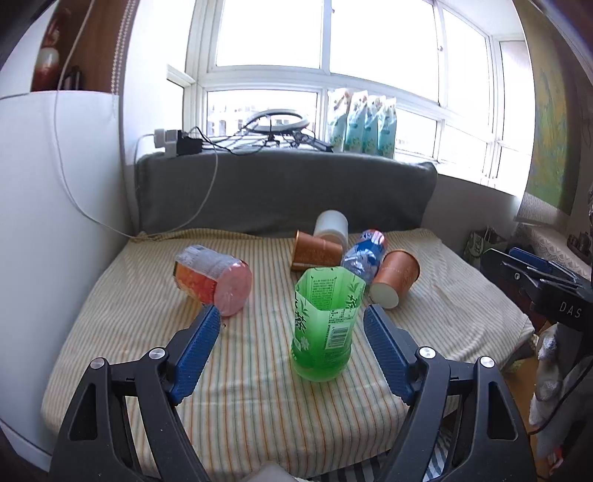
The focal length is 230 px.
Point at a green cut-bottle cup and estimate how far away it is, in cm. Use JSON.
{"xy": [323, 322], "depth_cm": 17.2}
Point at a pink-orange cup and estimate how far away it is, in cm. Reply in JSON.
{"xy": [211, 276], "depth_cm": 26.7}
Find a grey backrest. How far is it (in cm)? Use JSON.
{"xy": [281, 193], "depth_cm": 53.2}
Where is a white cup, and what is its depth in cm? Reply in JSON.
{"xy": [331, 226], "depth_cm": 43.4}
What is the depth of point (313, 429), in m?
0.168
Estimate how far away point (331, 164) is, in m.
0.524
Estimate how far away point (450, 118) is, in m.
1.160
